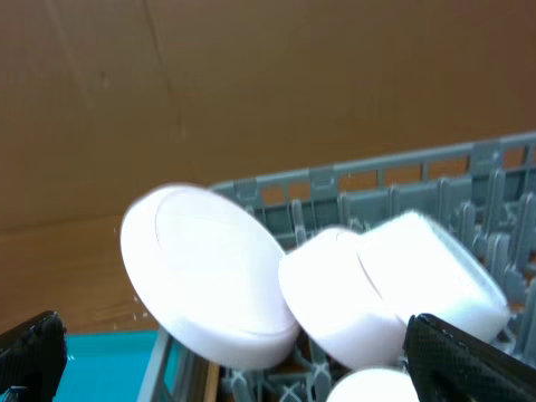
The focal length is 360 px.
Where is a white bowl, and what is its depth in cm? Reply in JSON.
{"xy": [202, 255], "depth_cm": 28.9}
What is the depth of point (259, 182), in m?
0.458
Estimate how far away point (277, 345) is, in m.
0.276
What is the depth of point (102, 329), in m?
0.430
